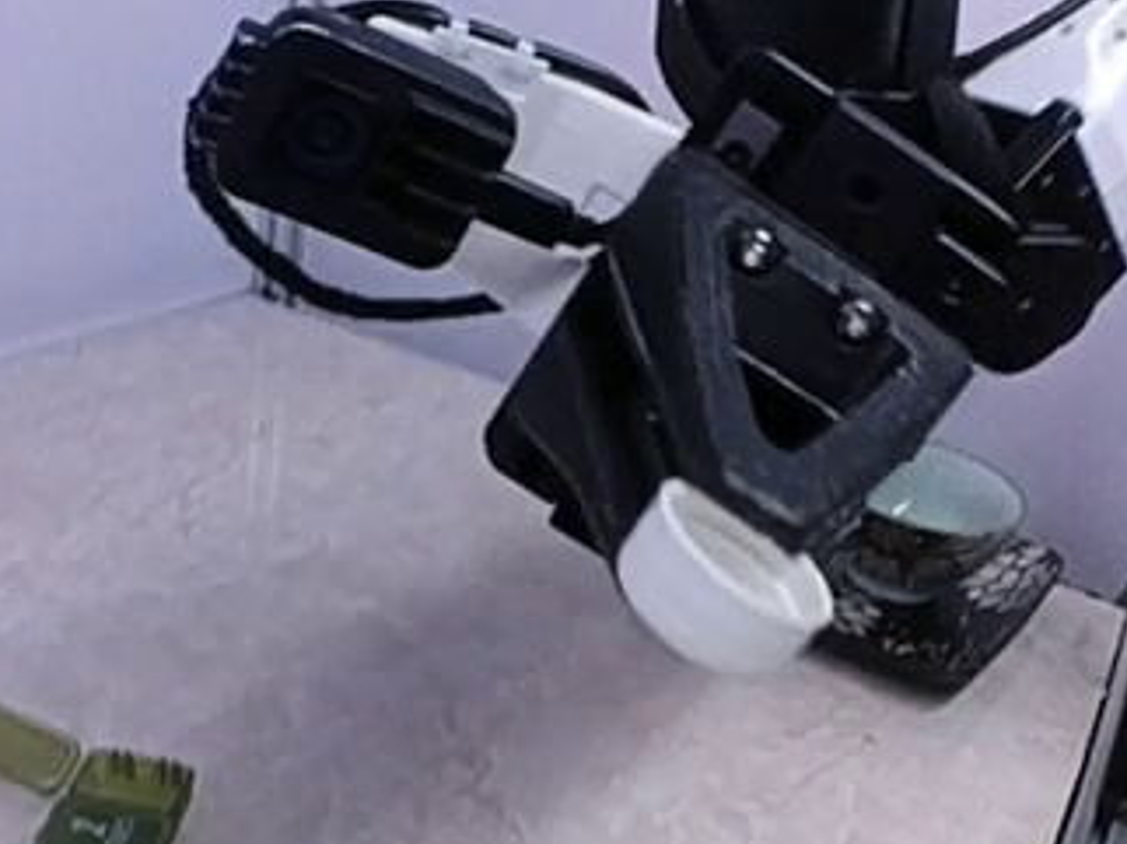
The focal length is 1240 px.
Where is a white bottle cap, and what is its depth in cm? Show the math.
Pixel: (740, 604)
Edges: (632, 537), (807, 646)
Size in the image = sqrt((807 - 632)^2 + (646 - 537)^2) = 206 px
True size ≈ 2.6 cm
Depth = focal length * true size / size in the image = 1240 * 2.6 / 206 = 15.7 cm
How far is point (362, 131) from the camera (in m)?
0.208
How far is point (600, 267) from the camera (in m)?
0.214
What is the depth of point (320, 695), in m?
0.507
